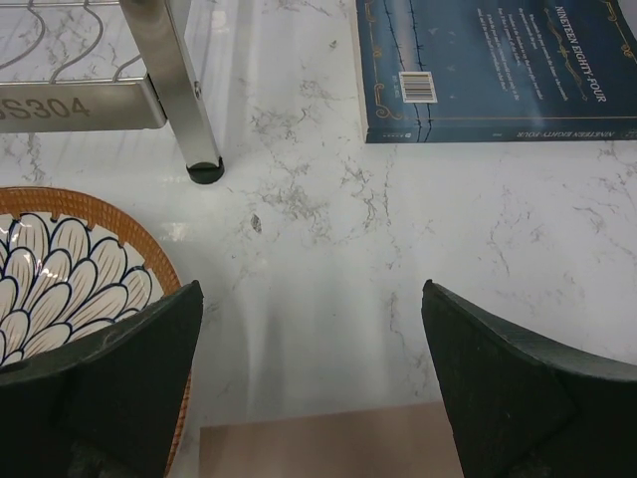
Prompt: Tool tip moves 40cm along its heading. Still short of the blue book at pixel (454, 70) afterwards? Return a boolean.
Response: False

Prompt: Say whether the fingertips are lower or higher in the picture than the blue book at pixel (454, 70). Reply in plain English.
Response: In the picture, the fingertips appear lower than the blue book at pixel (454, 70).

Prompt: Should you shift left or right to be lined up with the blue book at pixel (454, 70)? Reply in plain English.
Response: With respect to the fingers, the blue book at pixel (454, 70) is located on the right.

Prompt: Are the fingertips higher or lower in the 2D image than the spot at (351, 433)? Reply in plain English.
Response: In the 2D image, the fingertips appear higher than the spot at (351, 433).

